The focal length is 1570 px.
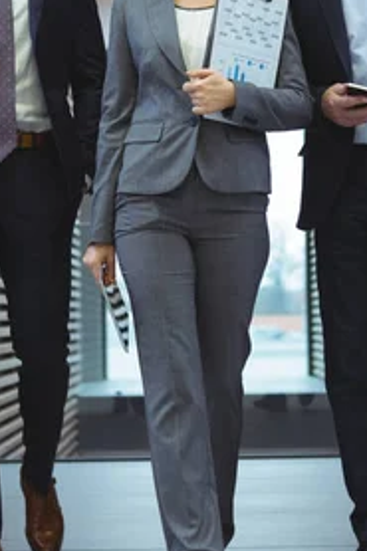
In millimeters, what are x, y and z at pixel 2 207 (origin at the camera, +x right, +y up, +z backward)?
(-469, 178, -4069)

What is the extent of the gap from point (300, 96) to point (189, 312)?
1.96 ft

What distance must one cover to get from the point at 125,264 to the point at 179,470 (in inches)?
20.5

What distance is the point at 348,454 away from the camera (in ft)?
13.2

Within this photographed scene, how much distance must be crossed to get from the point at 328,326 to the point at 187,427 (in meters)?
0.54

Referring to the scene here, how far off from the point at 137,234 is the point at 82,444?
8957 mm

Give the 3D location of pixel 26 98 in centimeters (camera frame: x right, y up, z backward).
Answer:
(-41, 46, -408)

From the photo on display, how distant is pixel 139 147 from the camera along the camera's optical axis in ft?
12.5

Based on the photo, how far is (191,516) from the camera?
3738mm

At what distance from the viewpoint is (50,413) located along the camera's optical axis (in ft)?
14.0

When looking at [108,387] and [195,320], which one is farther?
[108,387]

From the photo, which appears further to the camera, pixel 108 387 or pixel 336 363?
pixel 108 387

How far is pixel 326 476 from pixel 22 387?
107 inches

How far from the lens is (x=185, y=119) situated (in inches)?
149

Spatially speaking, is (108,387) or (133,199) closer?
(133,199)

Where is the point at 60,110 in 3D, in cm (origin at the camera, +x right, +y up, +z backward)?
(-32, 43, -409)

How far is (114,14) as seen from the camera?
3.87 meters

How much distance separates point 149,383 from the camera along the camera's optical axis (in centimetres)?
380

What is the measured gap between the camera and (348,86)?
12.1 feet

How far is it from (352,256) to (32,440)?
1015 millimetres

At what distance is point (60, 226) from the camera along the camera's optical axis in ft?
13.7
